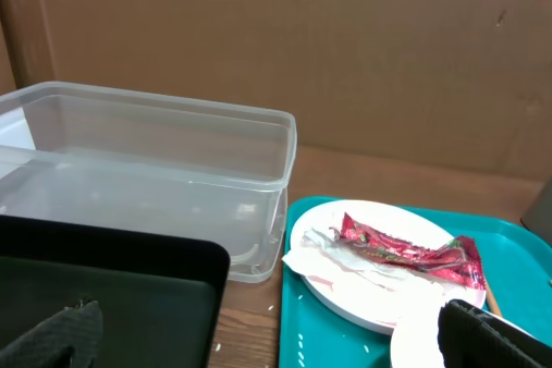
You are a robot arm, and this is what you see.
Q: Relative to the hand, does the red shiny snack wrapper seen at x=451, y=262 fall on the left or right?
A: Right, that's it.
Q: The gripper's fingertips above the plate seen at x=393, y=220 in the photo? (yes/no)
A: No.
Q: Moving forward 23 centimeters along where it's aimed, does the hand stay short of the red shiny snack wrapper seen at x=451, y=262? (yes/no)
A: no
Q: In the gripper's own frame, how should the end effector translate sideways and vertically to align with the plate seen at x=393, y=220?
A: In the gripper's own frame, pointing the fingers straight at the plate seen at x=393, y=220 calls for a shift of 5.6 inches right and 5.6 inches down.
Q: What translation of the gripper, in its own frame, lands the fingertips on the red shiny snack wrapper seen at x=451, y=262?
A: It's 6.1 inches right, 4.7 inches down and 6.9 inches forward in the gripper's frame.
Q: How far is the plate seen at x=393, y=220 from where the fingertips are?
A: It's 13.7 inches.
